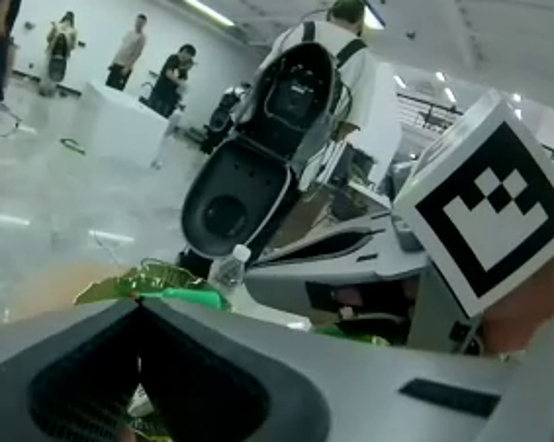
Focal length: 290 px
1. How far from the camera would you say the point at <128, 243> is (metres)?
1.58 m
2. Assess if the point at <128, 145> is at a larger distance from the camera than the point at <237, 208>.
yes
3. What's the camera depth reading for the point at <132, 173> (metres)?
2.52 m
